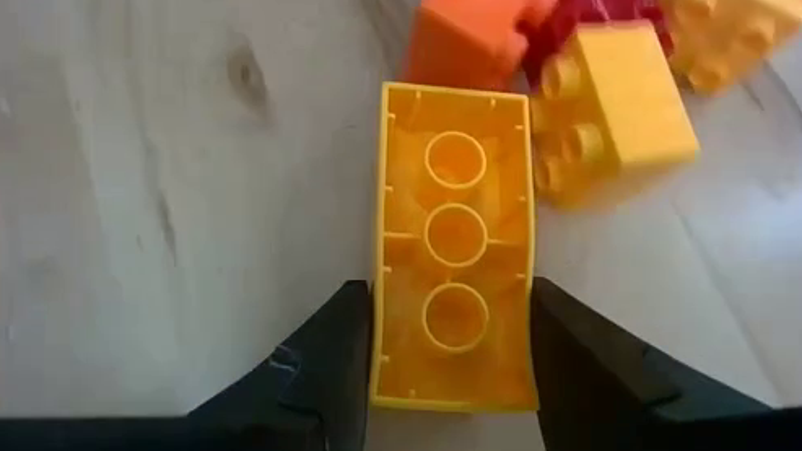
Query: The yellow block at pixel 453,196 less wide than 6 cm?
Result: yes
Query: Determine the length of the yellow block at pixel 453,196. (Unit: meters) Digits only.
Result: 0.062
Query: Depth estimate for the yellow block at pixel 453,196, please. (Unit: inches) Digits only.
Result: 4.1
